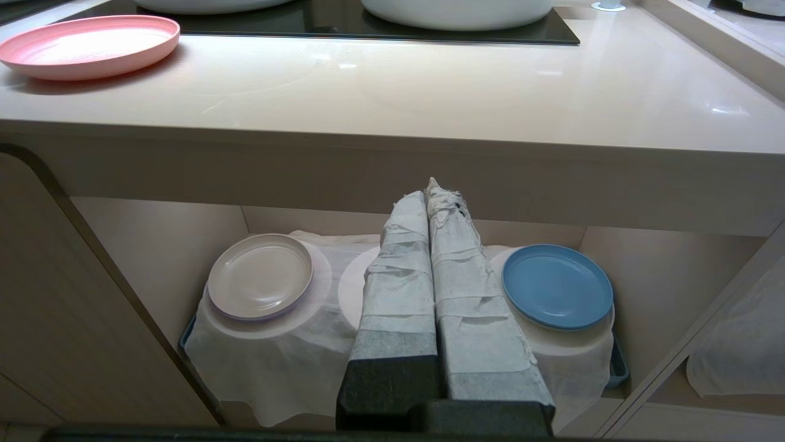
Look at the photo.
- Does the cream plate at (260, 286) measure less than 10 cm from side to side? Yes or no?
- No
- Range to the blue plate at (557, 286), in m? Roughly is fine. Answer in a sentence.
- Relative to the camera, the blue plate at (557, 286) sits at a depth of 0.74 m.
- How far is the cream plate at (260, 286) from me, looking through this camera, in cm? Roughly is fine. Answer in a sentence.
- The range from the camera to the cream plate at (260, 286) is 74 cm.
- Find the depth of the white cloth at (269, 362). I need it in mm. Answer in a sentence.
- The white cloth at (269, 362) sits 675 mm from the camera.
